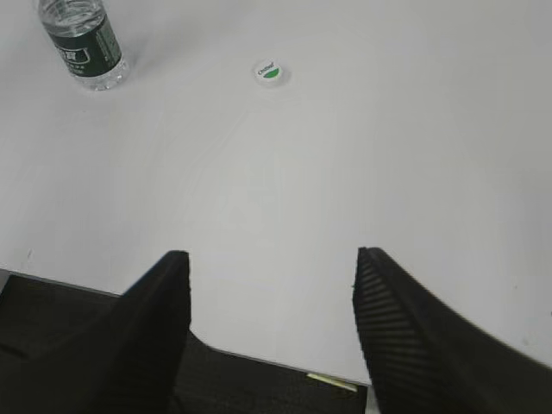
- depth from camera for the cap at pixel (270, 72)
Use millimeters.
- I'd estimate 455 mm.
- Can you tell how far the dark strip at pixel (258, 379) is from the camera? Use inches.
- About 33.2 in from the camera.
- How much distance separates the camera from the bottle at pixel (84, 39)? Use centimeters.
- 40.0 cm from the camera.
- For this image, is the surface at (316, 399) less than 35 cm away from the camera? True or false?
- false
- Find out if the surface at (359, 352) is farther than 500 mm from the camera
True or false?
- false
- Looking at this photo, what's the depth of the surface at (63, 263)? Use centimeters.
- Maybe 36.2 cm.
